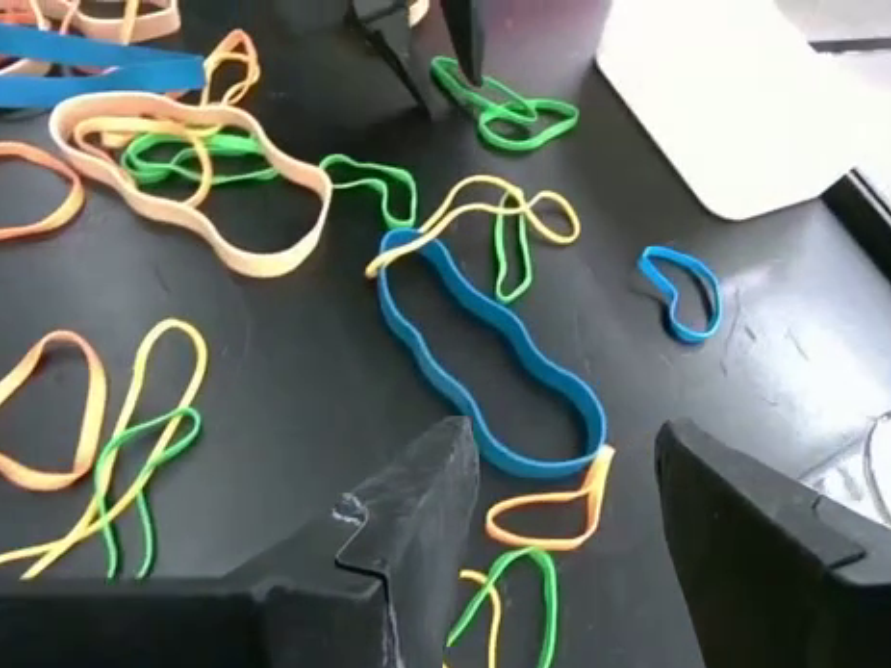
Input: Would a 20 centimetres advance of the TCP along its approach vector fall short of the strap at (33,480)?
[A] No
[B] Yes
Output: A
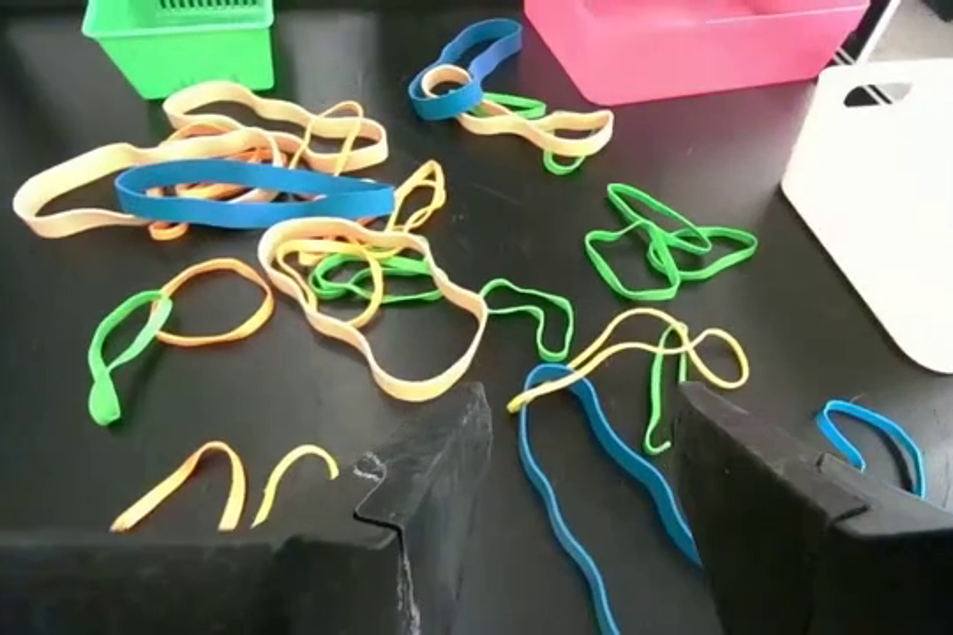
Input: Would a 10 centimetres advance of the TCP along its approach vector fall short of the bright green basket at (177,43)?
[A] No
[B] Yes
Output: B
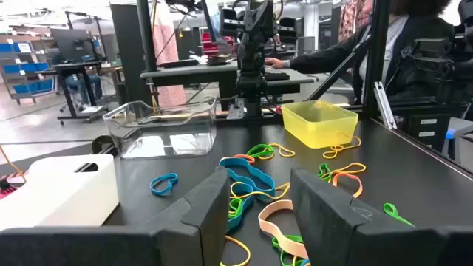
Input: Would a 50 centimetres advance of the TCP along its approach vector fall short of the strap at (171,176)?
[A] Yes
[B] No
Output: B
